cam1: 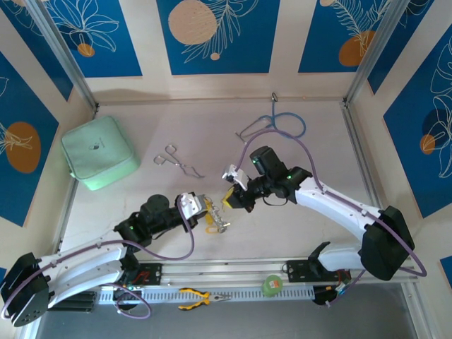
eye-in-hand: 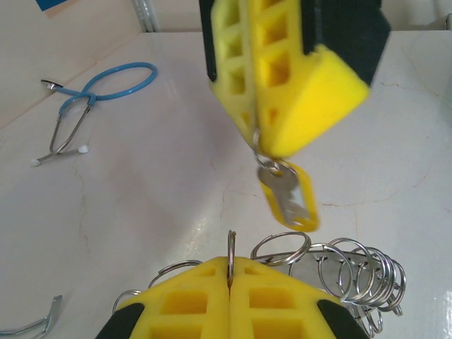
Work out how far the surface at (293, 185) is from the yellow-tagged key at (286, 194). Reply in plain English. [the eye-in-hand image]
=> Going straight from the surface at (293, 185) to the yellow-tagged key at (286, 194) covers 0.5 cm.
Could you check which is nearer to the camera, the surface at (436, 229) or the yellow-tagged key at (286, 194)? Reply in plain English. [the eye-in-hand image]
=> The nearer to the camera, of the surface at (436, 229) and the yellow-tagged key at (286, 194), is the yellow-tagged key at (286, 194).
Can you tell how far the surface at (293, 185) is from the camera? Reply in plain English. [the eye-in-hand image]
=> Seen from the camera, the surface at (293, 185) lies at a depth of 10.0 cm.
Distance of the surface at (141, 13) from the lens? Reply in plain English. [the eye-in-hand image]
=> The surface at (141, 13) lies at roughly 78.8 cm from the camera.
